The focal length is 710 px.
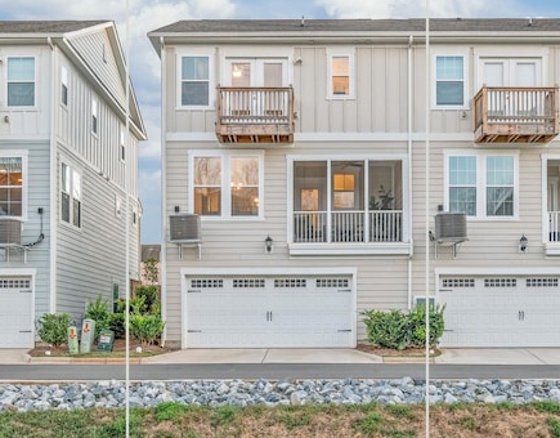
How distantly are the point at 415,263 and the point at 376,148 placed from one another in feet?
8.58

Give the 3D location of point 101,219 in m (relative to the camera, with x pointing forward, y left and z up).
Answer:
(19.81, 5.01, -0.01)

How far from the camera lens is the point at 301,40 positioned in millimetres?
15246

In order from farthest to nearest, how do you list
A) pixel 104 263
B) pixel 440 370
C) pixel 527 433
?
pixel 104 263
pixel 440 370
pixel 527 433

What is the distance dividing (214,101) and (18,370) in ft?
22.3

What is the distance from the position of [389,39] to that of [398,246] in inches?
177

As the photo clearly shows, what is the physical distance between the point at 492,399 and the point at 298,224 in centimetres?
740

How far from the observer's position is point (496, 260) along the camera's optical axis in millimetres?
15266

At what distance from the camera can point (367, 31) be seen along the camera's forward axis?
49.5ft

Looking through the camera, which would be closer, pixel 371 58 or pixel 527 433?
pixel 527 433

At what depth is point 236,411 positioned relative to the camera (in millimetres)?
8523

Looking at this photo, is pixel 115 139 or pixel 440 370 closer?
pixel 440 370

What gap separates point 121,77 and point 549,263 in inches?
540

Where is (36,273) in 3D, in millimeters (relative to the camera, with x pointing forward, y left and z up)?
(15233, 5227, -1171)

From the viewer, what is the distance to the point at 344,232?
51.4 feet

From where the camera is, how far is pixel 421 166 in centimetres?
1533

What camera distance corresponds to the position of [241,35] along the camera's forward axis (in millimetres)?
15006

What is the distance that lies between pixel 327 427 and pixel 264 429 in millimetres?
720

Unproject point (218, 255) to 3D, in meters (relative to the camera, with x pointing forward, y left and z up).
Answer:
(15.28, 1.33, -0.79)

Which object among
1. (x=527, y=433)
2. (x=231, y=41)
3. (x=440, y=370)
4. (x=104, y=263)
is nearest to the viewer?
(x=527, y=433)

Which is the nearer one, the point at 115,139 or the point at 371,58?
the point at 371,58

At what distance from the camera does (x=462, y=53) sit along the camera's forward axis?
15.3m

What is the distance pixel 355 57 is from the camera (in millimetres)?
15334
